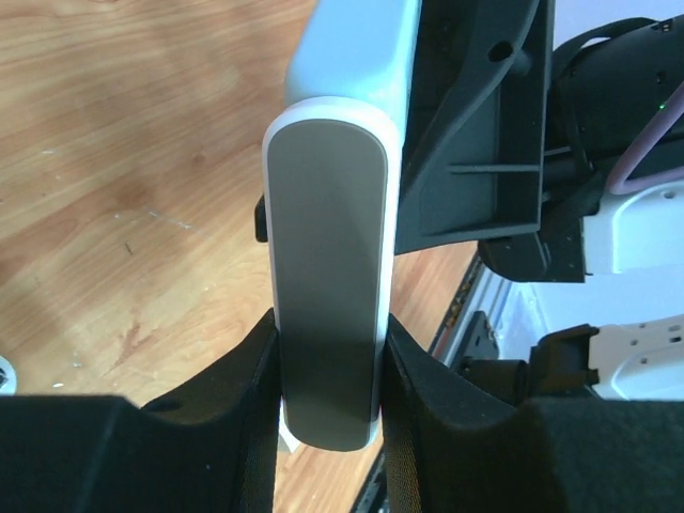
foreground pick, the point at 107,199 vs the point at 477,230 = The point at 477,230.
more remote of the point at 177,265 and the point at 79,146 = The point at 177,265.
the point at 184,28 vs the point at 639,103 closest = The point at 639,103.
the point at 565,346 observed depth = 41.8 centimeters.
